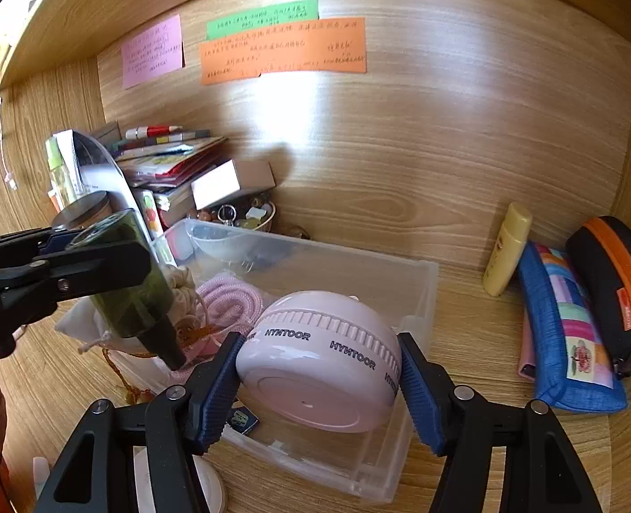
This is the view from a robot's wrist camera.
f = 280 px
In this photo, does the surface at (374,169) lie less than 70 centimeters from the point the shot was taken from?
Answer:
yes
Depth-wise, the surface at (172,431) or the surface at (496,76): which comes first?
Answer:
surface at (172,431)
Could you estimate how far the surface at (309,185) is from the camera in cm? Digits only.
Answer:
32.9
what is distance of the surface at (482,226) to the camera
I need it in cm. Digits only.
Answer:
27.7
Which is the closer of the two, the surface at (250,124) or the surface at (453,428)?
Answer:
surface at (453,428)
